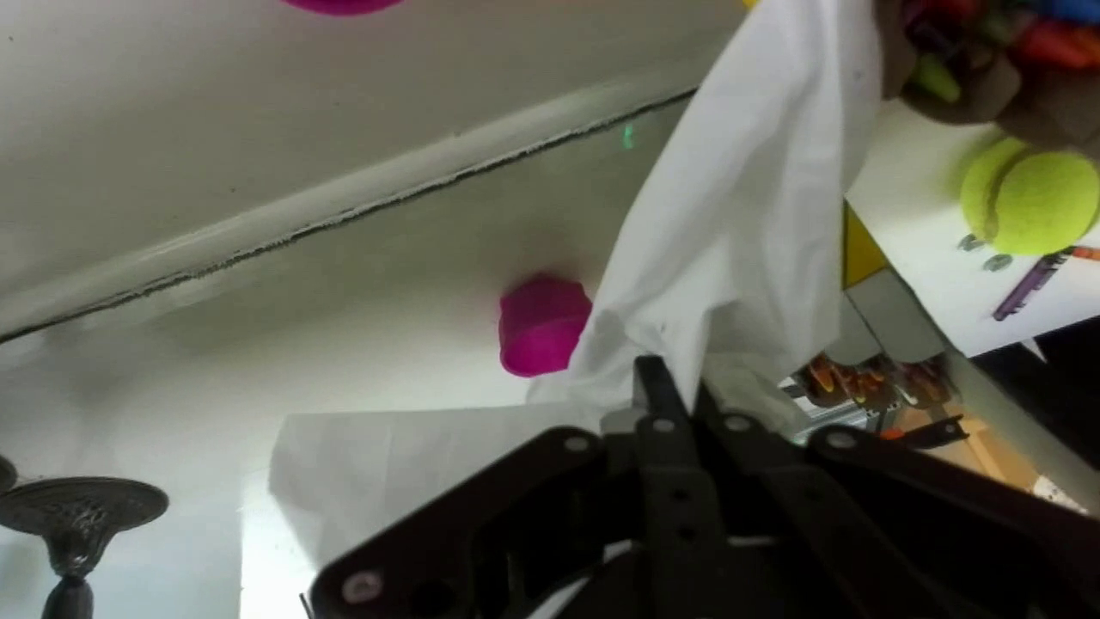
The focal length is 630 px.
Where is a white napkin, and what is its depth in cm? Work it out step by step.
Pixel: (724, 267)
Edges: (652, 172), (839, 276)
Apparent span = √((839 − 652)² + (276 − 172)²) = 214 px
Actual span ≈ 4.9 cm
Depth = focal length × actual span / apparent span = 630 × 4.9 / 214 = 14.4 cm
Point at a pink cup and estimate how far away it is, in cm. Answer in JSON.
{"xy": [547, 306], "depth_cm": 31.9}
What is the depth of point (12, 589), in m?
0.432
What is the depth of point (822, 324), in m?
0.150
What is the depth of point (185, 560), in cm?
54.2
